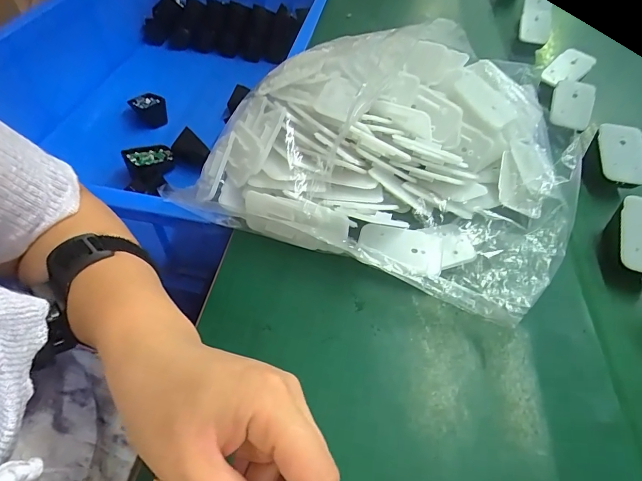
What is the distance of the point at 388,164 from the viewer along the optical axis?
343mm

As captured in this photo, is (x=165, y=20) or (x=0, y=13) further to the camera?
(x=0, y=13)

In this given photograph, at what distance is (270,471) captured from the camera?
175 millimetres

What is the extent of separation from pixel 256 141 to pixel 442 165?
0.547 feet

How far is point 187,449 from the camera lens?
150 mm

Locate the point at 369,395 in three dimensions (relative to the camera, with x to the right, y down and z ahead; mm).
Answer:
(33, 104, 255)

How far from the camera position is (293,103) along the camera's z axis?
351 mm

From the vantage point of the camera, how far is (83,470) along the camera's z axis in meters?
0.246

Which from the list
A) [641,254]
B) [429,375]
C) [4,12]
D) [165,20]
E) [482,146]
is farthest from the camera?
[4,12]

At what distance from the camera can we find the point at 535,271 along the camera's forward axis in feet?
0.955

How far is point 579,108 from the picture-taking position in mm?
414

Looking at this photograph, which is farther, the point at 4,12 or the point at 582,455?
the point at 4,12

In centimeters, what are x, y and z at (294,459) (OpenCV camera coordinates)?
(-1.0, 8.4, 14.4)

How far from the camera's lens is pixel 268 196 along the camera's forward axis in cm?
30.7

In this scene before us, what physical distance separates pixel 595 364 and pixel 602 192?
0.615ft

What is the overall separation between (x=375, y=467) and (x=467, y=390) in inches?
3.12

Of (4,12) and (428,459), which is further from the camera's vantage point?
(4,12)

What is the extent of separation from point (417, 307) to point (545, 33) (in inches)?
19.65

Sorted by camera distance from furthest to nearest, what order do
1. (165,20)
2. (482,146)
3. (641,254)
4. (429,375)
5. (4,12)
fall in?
(4,12)
(165,20)
(482,146)
(641,254)
(429,375)

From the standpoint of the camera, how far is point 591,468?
228 millimetres

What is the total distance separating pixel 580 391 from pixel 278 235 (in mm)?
245

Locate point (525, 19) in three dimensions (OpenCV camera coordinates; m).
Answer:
(0.290, -0.313, 0.536)

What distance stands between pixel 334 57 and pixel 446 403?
0.311 metres
